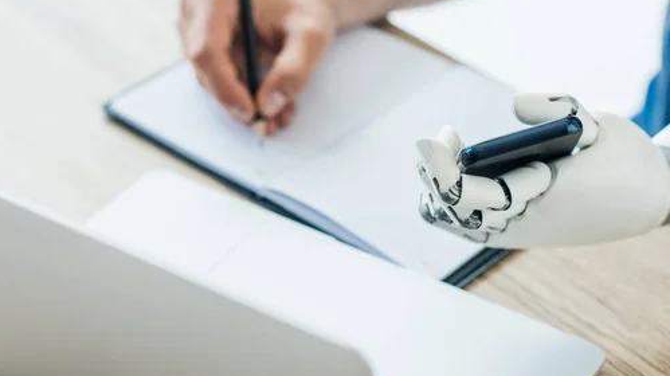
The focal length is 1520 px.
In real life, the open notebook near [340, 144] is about 276 millimetres long.
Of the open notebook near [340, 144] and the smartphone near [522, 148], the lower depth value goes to the smartphone.
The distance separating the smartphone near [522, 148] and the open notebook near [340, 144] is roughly 215 millimetres.
